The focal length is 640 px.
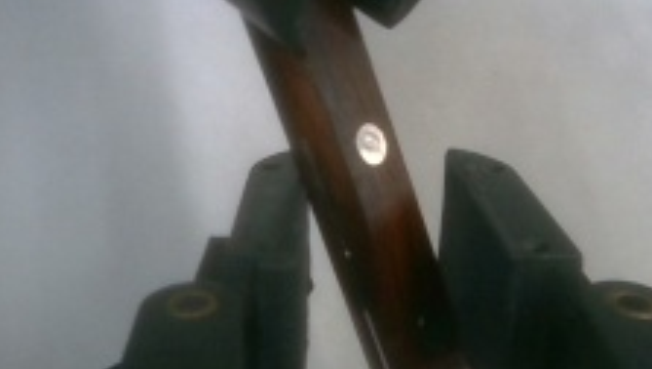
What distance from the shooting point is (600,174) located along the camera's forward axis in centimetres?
18.4

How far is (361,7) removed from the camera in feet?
0.30

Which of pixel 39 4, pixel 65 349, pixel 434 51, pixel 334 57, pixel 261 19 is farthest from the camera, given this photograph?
pixel 434 51

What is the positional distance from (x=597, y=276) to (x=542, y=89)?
0.187 feet

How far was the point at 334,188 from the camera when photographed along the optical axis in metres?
0.08

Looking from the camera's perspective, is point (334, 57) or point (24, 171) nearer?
point (334, 57)

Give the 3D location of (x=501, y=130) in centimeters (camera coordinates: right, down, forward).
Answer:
(5.0, -1.5, 18.0)

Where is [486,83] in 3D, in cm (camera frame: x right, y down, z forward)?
(4.7, -3.0, 18.5)

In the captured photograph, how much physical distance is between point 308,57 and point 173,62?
0.08 meters

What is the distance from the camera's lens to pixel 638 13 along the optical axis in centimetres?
21.5

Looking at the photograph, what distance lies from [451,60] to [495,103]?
1.8cm

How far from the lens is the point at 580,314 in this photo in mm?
66

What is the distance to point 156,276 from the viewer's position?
0.14 m

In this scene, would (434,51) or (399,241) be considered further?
(434,51)

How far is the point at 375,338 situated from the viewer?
0.275 ft

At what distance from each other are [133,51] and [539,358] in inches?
4.84

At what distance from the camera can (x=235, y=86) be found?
161 millimetres

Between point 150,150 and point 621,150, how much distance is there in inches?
5.35

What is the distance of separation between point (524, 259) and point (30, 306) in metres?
0.10

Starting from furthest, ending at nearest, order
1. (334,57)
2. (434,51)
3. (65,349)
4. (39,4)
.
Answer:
(434,51)
(39,4)
(65,349)
(334,57)

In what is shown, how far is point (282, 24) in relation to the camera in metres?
0.07

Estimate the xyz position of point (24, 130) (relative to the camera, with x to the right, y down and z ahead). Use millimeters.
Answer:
(-68, -12, 142)
